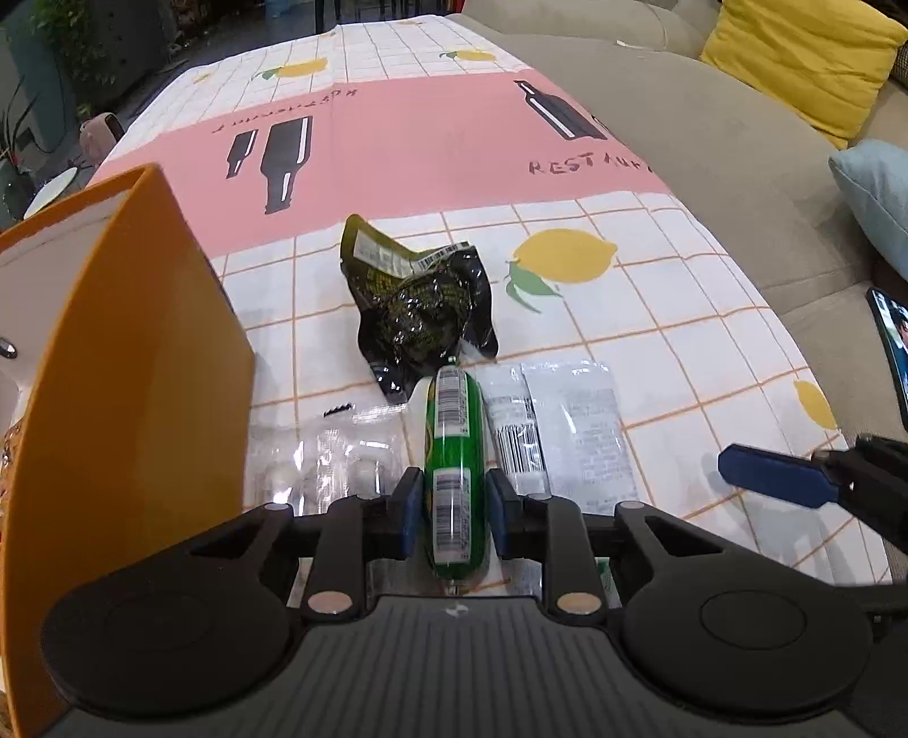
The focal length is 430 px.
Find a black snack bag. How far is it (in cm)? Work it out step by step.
Location: (420, 303)
Opposite edges: (360, 312), (488, 283)
Apparent span = √((488 − 360)² + (312 − 283)²) = 131 px
Real span ≈ 6.0 cm
Distance from the camera = focal length × real span ÷ apparent span = 430 × 6.0 ÷ 131 = 19.7 cm
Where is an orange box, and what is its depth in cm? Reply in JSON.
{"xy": [130, 372], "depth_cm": 9.1}
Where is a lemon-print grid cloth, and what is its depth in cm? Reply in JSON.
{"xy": [631, 288], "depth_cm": 22.9}
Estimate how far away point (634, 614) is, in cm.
5.4
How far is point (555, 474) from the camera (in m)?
0.165
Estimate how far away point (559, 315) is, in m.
0.216
